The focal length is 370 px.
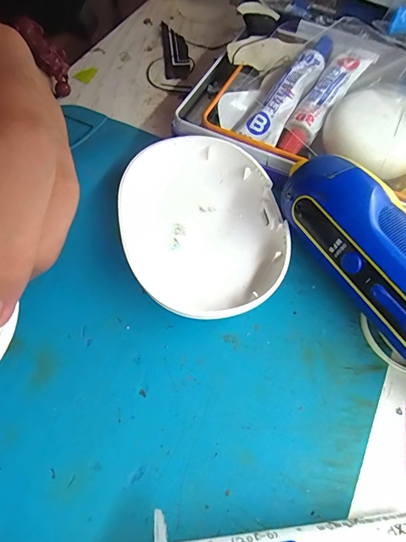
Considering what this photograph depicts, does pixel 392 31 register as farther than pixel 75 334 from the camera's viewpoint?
Yes

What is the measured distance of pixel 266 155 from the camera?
167 mm

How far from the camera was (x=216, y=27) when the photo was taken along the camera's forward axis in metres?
0.238

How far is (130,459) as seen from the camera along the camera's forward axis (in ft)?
0.386

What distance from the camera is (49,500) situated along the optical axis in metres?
0.111

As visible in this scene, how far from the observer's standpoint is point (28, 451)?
0.118 metres

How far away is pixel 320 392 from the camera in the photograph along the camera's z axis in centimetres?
12.9

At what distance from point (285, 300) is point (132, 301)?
2.38 inches

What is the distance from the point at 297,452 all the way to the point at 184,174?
0.122 metres

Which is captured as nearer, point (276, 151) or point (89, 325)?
point (89, 325)

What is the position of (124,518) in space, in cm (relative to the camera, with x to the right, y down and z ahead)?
(-2.4, 7.4, 11.0)

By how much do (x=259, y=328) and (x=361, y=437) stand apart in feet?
0.163

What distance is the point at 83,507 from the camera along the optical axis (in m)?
0.111

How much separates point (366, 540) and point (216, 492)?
4.3 centimetres

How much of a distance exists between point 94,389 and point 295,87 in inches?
6.55

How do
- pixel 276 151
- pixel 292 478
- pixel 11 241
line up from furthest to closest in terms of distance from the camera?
pixel 276 151
pixel 292 478
pixel 11 241

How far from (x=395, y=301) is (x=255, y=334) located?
0.162ft

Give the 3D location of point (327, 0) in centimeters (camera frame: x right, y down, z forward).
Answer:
(7.4, -16.2, 22.0)

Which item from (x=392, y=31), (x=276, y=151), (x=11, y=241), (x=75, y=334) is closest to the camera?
(x=11, y=241)

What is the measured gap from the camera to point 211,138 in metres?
0.169

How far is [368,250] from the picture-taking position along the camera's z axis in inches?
4.74

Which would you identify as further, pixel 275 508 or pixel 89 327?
pixel 89 327

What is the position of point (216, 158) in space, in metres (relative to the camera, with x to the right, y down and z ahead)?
(0.006, -0.052, 0.172)
